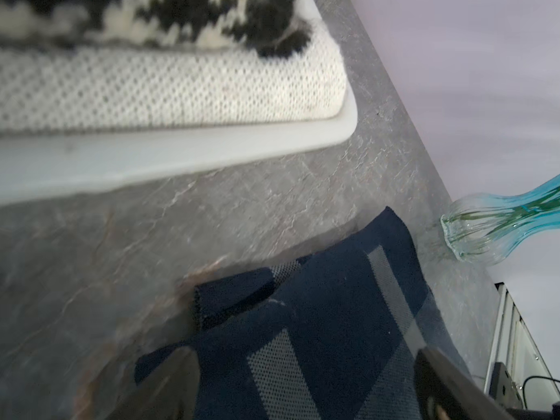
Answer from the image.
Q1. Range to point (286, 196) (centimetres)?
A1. 25.4

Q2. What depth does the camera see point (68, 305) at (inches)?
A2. 5.6

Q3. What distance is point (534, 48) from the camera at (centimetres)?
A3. 43.5

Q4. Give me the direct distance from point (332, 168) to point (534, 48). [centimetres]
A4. 45.1

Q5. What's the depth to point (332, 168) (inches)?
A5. 12.3

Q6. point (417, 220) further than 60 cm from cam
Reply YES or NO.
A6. NO.

